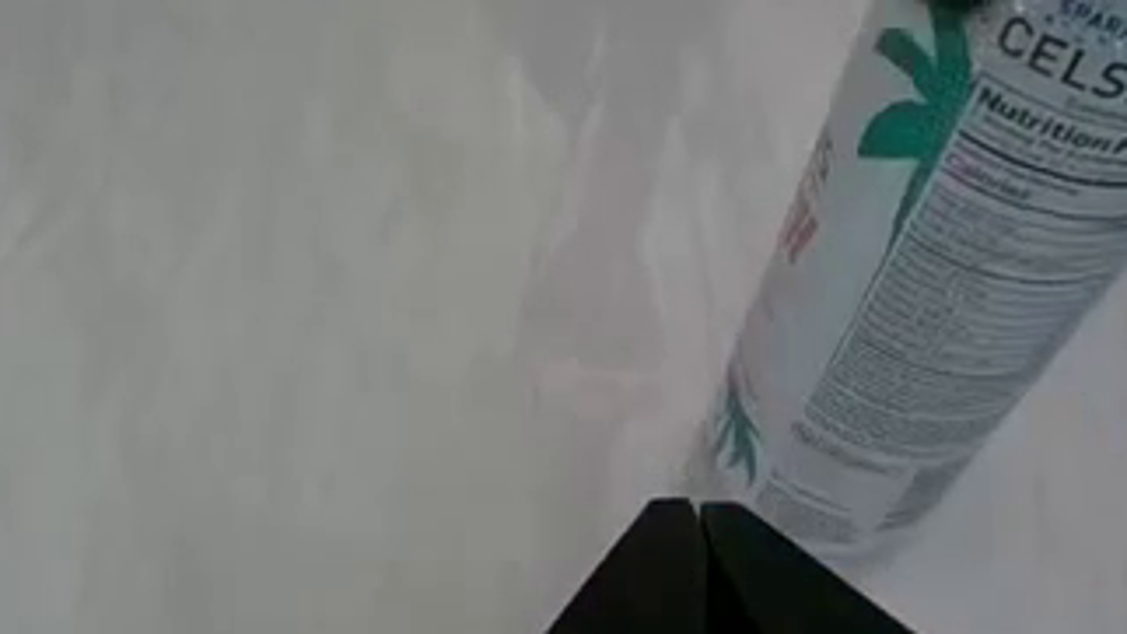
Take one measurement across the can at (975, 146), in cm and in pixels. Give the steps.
Physical size ≈ 5.4 cm
Edge pixels: (858, 48), (1121, 268)
Apparent size = √((1121 − 858)² + (268 − 48)²) = 343 px
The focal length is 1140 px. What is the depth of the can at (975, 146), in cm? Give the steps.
Distance = focal length × physical size / apparent size = 1140 × 5.4 / 343 = 17.9 cm
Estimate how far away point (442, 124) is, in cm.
32.6
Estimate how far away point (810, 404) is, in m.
0.216
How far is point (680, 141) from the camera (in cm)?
33.6
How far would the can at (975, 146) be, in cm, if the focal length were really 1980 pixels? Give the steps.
Distance = focal length × physical size / apparent size = 1980 × 5.4 / 343 = 31.2 cm
